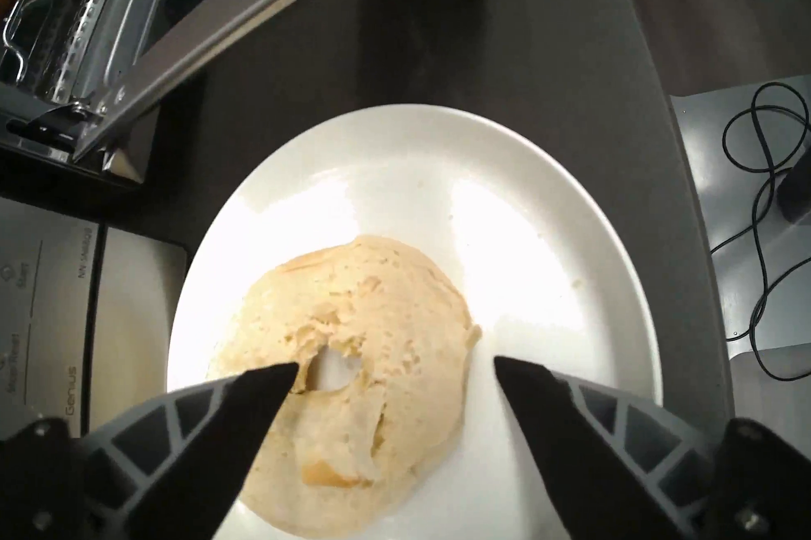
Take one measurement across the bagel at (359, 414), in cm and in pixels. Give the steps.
Physical span ≈ 8.7 cm
Edge pixels: (306, 254), (391, 509)
Apparent span = √((391 - 306)² + (509 - 254)²) = 269 px
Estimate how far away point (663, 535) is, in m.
0.054
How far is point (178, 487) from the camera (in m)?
0.071
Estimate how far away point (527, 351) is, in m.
0.115
